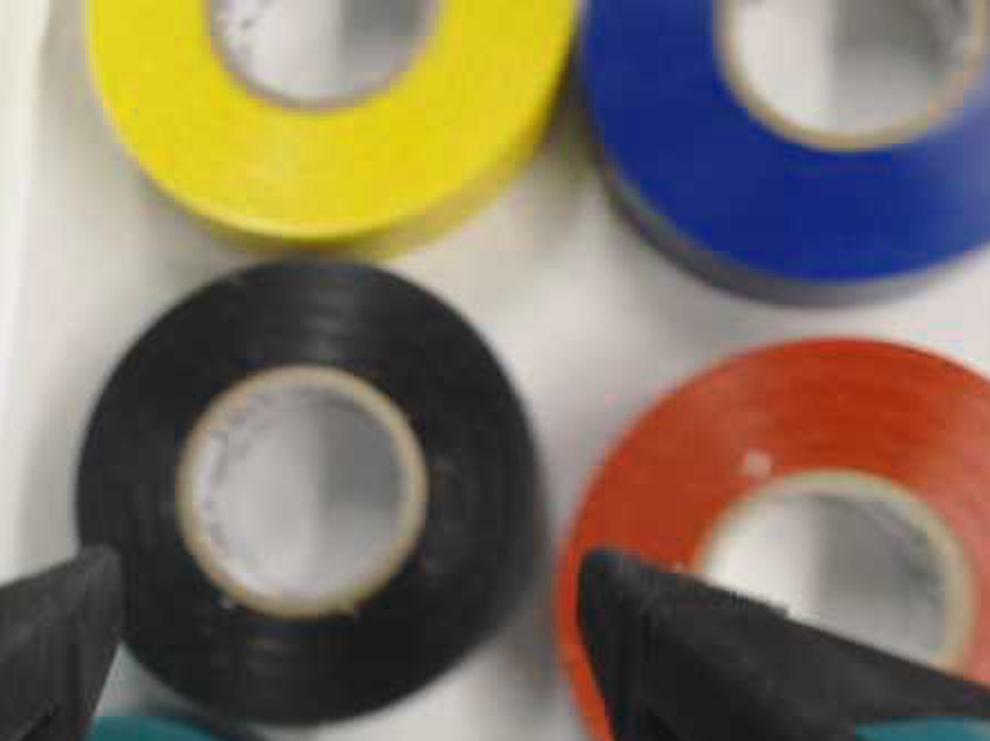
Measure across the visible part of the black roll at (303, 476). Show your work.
True size ≈ 6.7 cm
Endpoints: (220, 278), (397, 697)
Size in the image = √((397 - 220)² + (697 - 278)²) = 455 px
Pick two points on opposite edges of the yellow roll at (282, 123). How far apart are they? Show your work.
True size ≈ 6.5 cm
Endpoints: (113, 123), (545, 123)
Size in the image = 545 - 113 = 432 px
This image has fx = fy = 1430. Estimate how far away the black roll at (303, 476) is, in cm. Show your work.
Distance from the camera = focal length · true size / size in the image = 1430 · 6.7 / 455 = 21.1 cm
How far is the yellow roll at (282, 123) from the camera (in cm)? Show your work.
Distance from the camera = focal length · true size / size in the image = 1430 · 6.5 / 432 = 21.5 cm
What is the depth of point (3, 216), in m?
0.237
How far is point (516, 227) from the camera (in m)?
0.222
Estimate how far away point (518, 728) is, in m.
0.219
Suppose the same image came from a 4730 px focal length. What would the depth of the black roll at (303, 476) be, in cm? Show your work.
Distance from the camera = focal length · true size / size in the image = 4730 · 6.7 / 455 = 69.7 cm
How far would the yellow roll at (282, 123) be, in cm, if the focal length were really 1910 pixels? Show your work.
Distance from the camera = focal length · true size / size in the image = 1910 · 6.5 / 432 = 28.7 cm
